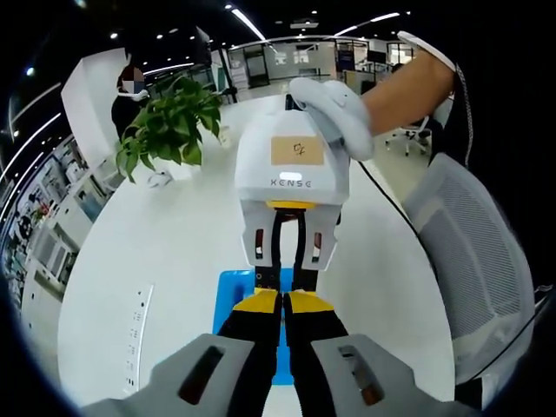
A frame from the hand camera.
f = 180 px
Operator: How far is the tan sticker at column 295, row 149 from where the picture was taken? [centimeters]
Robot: ~8.4cm
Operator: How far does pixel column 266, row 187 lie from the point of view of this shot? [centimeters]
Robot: ~8.5cm
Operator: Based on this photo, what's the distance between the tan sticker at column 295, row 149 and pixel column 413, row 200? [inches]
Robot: ~15.2in
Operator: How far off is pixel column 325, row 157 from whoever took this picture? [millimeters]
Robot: ~84mm
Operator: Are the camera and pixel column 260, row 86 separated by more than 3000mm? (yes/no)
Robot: yes
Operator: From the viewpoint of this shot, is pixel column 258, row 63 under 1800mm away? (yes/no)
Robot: no
